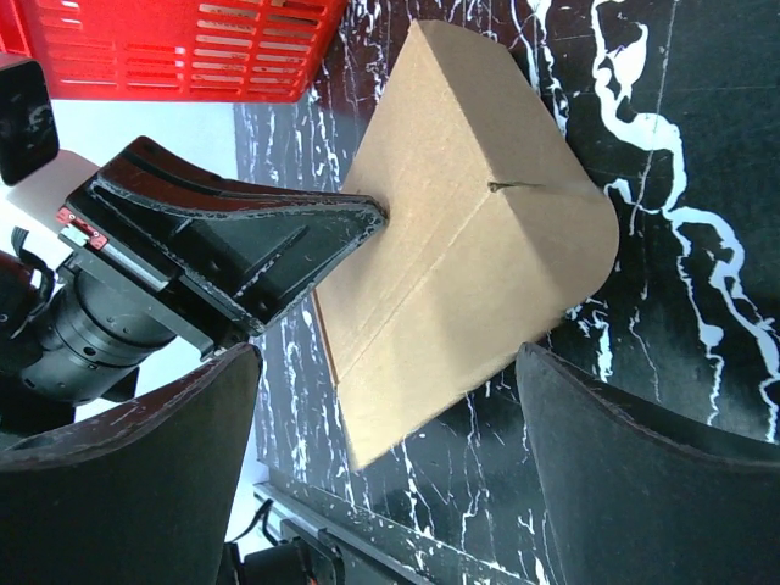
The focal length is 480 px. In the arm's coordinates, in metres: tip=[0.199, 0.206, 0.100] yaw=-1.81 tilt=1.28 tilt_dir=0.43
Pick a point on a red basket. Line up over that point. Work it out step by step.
Red basket: pixel (101, 49)
Spot straight below the gripper: (494, 351)
Gap right in the picture ≈ -0.280 m
Gap up in the picture ≈ 0.203 m
Picture right, in the arm's axes = (cos(yaw), sin(yaw)) = (cos(-1.81), sin(-1.81)) = (-0.237, -0.972)
Picture up, in the arm's axes = (-sin(yaw), cos(yaw)) = (0.972, -0.237)
Move = gap right × picture right + gap up × picture up = -0.280 × (-0.237, -0.972) + 0.203 × (0.972, -0.237) = (0.264, 0.224) m
Goal = tip + move = (0.199, 0.206) + (0.264, 0.224) = (0.463, 0.430) m
Distance to move = √(0.264² + 0.224²) = 0.346 m
Lined up before the move (within 0.02 m)? 0.346 ≥ 0.02, so no
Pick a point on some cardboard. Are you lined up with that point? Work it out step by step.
Cardboard: pixel (500, 238)
Spot straight below the gripper: (494, 351)
Gap right in the picture ≈ 0.006 m
Gap up in the picture ≈ 0.039 m
Picture right, in the arm's axes = (cos(yaw), sin(yaw)) = (cos(-1.81), sin(-1.81)) = (-0.237, -0.972)
Picture up, in the arm's axes = (-sin(yaw), cos(yaw)) = (0.972, -0.237)
Move = gap right × picture right + gap up × picture up = 0.006 × (-0.237, -0.972) + 0.039 × (0.972, -0.237) = (0.036, -0.015) m
Goal = tip + move = (0.199, 0.206) + (0.036, -0.015) = (0.235, 0.191) m
Distance to move = √(0.036² + (-0.015)²) = 0.039 m
Lined up (within 0.02 m)? 0.039 ≥ 0.02, so no
